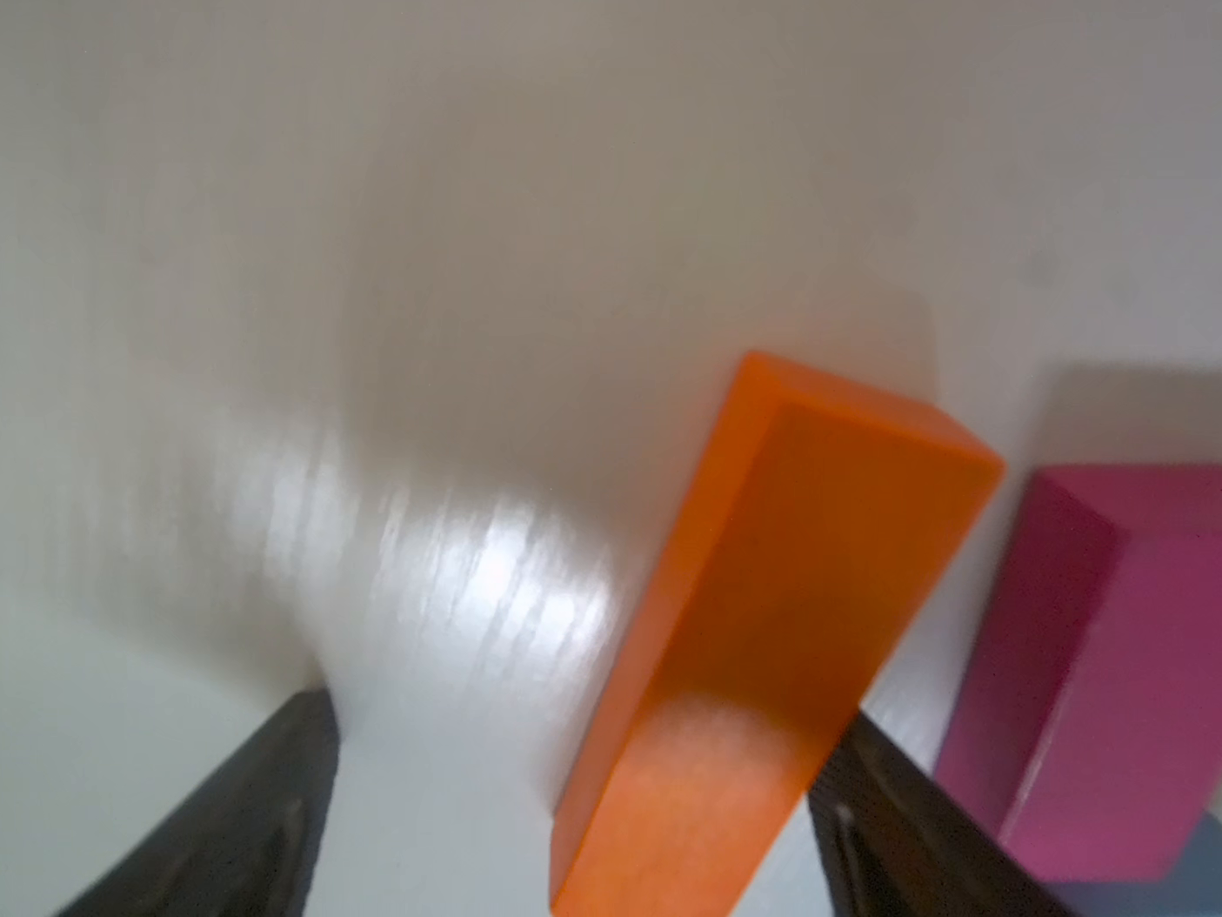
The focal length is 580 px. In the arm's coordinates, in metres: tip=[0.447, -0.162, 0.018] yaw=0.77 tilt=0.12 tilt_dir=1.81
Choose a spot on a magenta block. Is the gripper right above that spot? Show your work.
Magenta block: at (1172, 566)
Going straight down, the gripper lands at: (571, 723)
Offset right in the picture ≈ 0.071 m
Offset up in the picture ≈ 0.039 m
Picture right, in the arm's axes = (cos(yaw), sin(yaw)) = (cos(0.77), sin(0.77)) = (0.718, 0.696)
Picture up, in the arm's axes = (-sin(yaw), cos(yaw)) = (-0.696, 0.718)
Move = offset right × picture right + offset up × picture up = 0.071 × (0.718, 0.696) + 0.039 × (-0.696, 0.718) = (0.024, 0.077) m
Goal = tip + move = (0.447, -0.162) + (0.024, 0.077) = (0.471, -0.085) m
Length of the move = √(0.024² + 0.077²) = 0.081 m
Lined up (within 0.02 m)? 0.081 ≥ 0.02, so no
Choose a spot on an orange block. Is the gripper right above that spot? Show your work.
Orange block: at (842, 487)
Going straight down, the gripper lands at: (571, 723)
Offset right in the picture ≈ 0.028 m
Offset up in the picture ≈ 0.049 m
Picture right, in the arm's axes = (cos(yaw), sin(yaw)) = (cos(0.77), sin(0.77)) = (0.718, 0.696)
Picture up, in the arm's axes = (-sin(yaw), cos(yaw)) = (-0.696, 0.718)
Move = offset right × picture right + offset up × picture up = 0.028 × (0.718, 0.696) + 0.049 × (-0.696, 0.718) = (-0.014, 0.055) m
Goal = tip + move = (0.447, -0.162) + (-0.014, 0.055) = (0.433, -0.107) m
Length of the move = √((-0.014)² + 0.055²) = 0.057 m
Lined up (within 0.02 m)? 0.057 ≥ 0.02, so no
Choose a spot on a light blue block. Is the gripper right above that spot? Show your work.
Light blue block: at (1218, 882)
Going straight down, the gripper lands at: (571, 723)
Offset right in the picture ≈ 0.109 m
Offset up in the picture ≈ -0.026 m
Picture right, in the arm's axes = (cos(yaw), sin(yaw)) = (cos(0.77), sin(0.77)) = (0.718, 0.696)
Picture up, in the arm's axes = (-sin(yaw), cos(yaw)) = (-0.696, 0.718)
Move = offset right × picture right + offset up × picture up = 0.109 × (0.718, 0.696) + (-0.026) × (-0.696, 0.718) = (0.096, 0.057) m
Goal = tip + move = (0.447, -0.162) + (0.096, 0.057) = (0.543, -0.105) m
Length of the move = √(0.096² + 0.057²) = 0.112 m
Lined up (within 0.02 m)? 0.112 ≥ 0.02, so no
